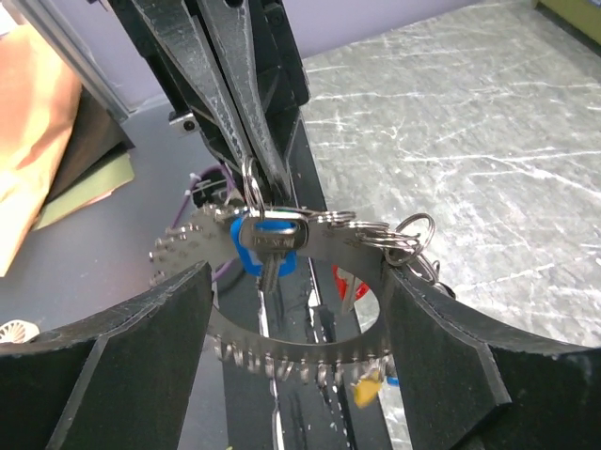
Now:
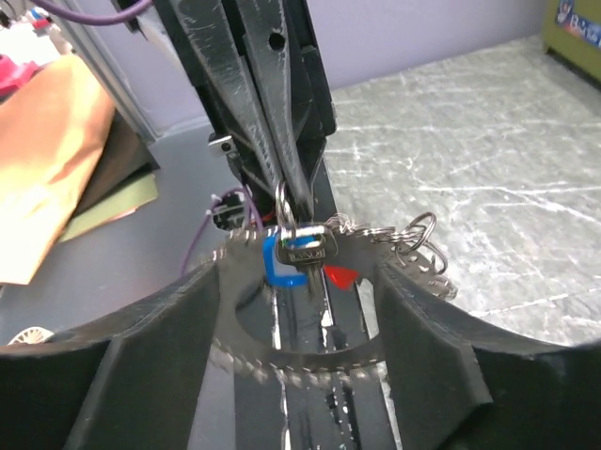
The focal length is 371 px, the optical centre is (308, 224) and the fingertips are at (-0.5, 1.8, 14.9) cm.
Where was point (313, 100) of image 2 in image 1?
[282, 65]
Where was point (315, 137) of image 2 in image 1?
[287, 108]
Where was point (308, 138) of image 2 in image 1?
[280, 109]
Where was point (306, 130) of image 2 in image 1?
[276, 99]
